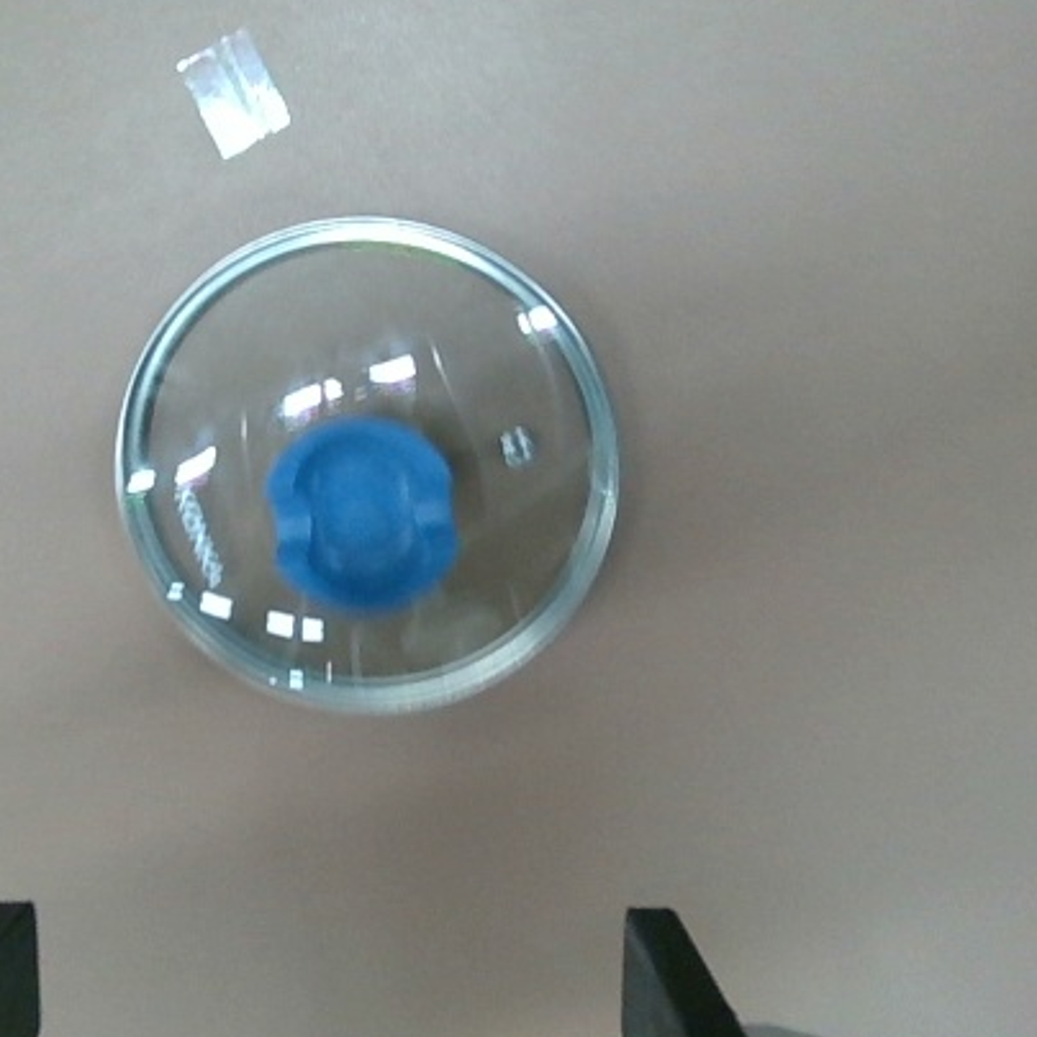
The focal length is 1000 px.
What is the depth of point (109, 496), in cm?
35.2
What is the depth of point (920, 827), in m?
0.387
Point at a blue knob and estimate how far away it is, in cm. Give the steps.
Pixel: (358, 512)
Opposite edges: (349, 416), (377, 614)
Span in the image = sqrt((377 - 349)**2 + (614 - 416)**2) = 200 px
True span ~ 6.1 cm
Depth = focal length * true span / span in the image = 1000 * 6.1 / 200 = 30.5 cm
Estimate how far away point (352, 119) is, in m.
0.313
